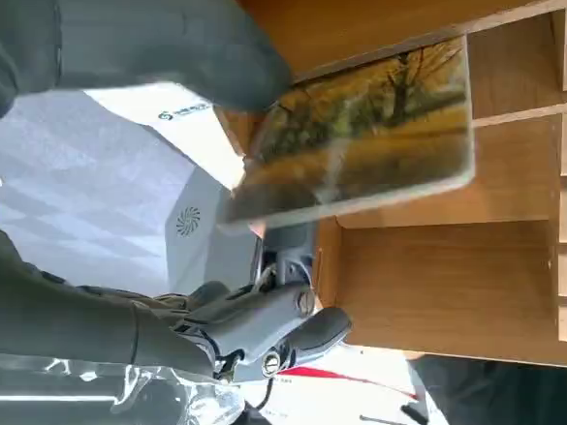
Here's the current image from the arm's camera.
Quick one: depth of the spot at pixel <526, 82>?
4 in.
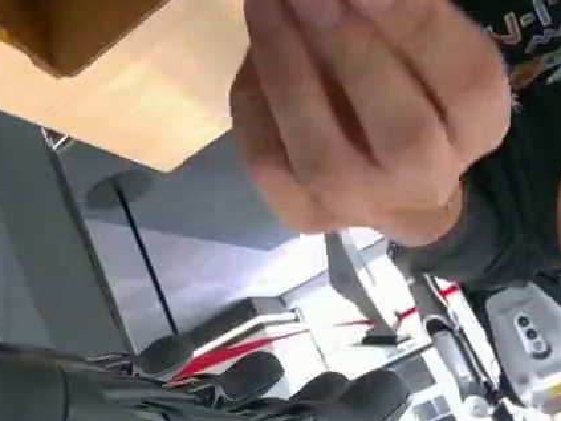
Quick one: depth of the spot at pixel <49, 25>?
11 in.
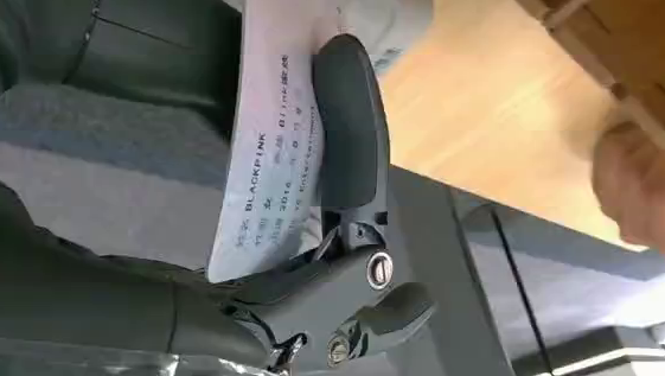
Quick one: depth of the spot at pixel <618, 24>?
6 in.
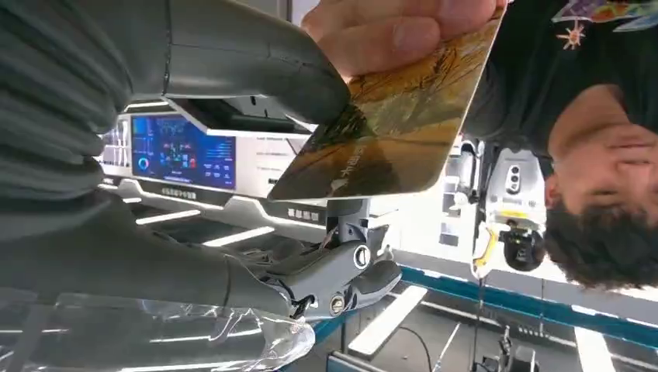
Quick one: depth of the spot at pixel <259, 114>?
43 in.
